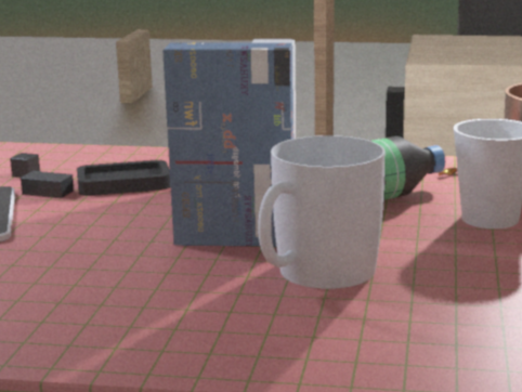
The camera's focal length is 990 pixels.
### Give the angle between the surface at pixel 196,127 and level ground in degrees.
90

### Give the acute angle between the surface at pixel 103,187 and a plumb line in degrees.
0

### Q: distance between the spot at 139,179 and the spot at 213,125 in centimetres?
22

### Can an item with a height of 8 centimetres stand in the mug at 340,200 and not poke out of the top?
yes

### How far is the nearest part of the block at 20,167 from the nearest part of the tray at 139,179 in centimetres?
6

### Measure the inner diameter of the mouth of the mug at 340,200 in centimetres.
9

